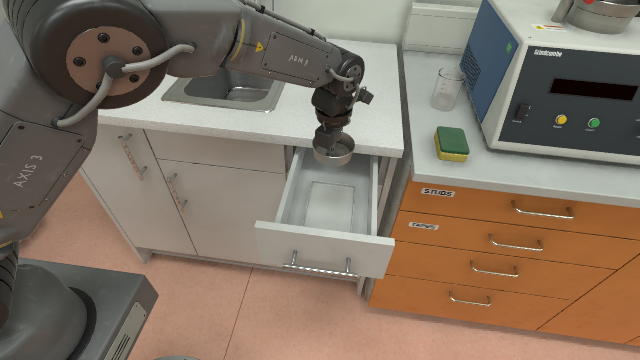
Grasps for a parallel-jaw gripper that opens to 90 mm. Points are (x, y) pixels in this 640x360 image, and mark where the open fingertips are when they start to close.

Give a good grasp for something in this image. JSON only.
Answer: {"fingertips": [[432, 149], [469, 155]]}

